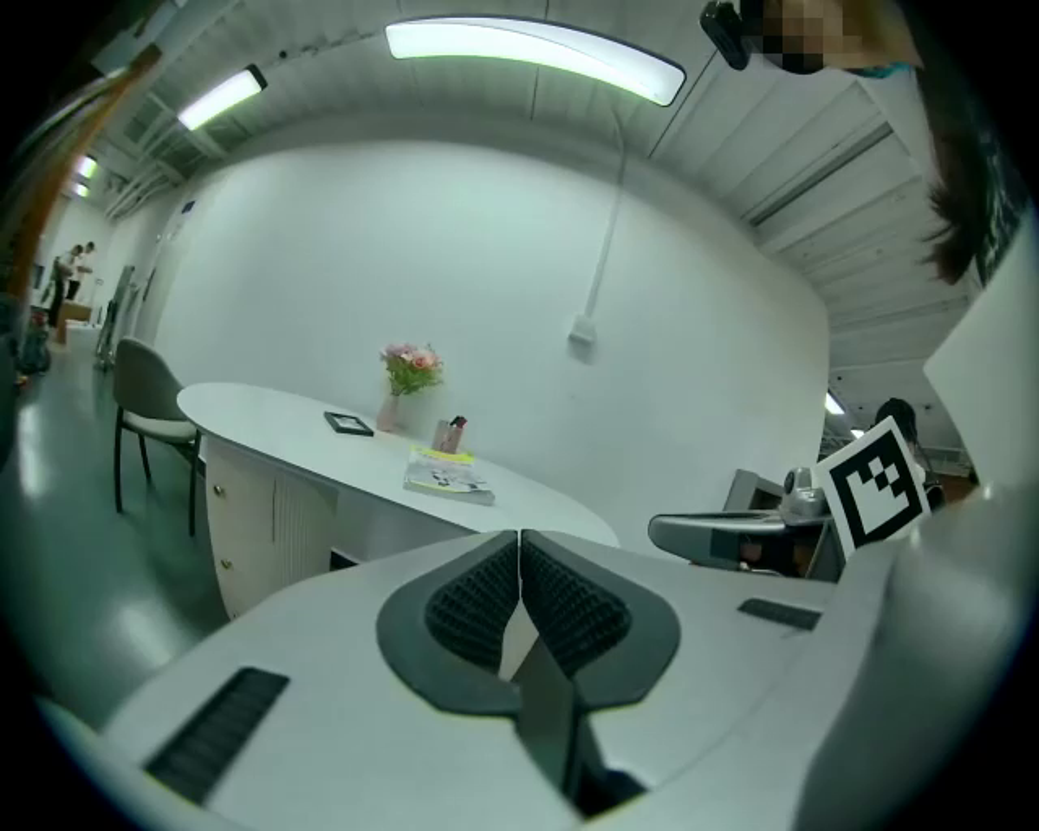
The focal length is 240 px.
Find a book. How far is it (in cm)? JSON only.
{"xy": [439, 474], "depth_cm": 54.2}
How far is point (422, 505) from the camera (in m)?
0.412
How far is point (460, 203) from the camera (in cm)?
89.5
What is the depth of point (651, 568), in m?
0.068
